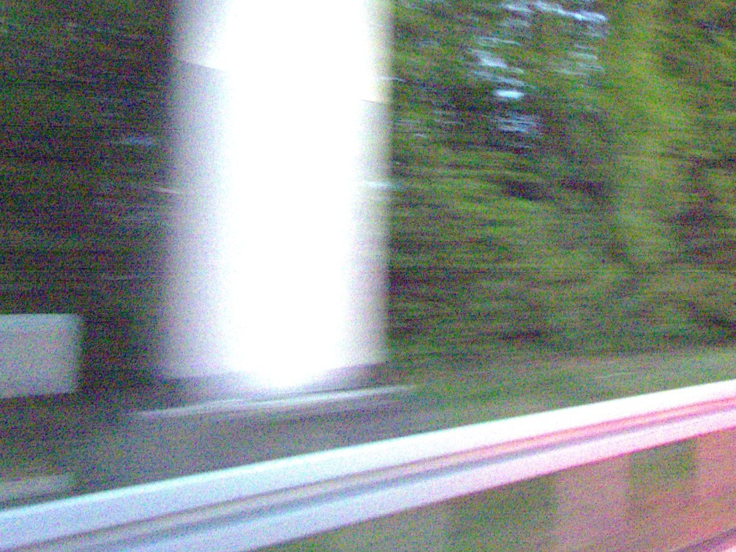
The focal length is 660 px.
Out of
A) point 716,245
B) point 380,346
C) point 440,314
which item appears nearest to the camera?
point 380,346

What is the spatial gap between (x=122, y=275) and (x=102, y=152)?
1.17 meters

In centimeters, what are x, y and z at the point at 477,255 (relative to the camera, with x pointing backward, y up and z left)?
(-801, 25, -136)

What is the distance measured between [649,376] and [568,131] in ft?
12.8

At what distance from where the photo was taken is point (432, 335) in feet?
25.2

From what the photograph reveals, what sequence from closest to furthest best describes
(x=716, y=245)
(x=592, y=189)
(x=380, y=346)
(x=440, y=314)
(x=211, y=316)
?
(x=211, y=316) < (x=380, y=346) < (x=440, y=314) < (x=592, y=189) < (x=716, y=245)

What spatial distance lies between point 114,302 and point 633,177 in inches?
268

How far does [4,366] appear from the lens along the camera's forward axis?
570 centimetres

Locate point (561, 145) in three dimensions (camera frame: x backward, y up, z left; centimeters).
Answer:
(-977, 192, -297)

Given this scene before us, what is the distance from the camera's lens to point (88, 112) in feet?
19.2

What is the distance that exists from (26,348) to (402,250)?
379 centimetres

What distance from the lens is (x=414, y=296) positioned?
7.96 m

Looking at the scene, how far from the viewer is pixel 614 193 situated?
9687 mm

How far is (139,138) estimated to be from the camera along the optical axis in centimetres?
563

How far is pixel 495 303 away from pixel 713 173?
5.79 m

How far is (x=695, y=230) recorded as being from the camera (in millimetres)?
11333

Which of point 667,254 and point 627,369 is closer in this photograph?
point 627,369

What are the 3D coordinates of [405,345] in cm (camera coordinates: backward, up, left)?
(-803, -81, -48)

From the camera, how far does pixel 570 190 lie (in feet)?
30.7

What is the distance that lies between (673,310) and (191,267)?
962 centimetres

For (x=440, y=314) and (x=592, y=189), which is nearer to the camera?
(x=440, y=314)

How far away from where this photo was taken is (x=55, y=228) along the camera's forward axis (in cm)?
556

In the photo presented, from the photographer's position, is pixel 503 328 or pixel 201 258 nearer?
pixel 201 258
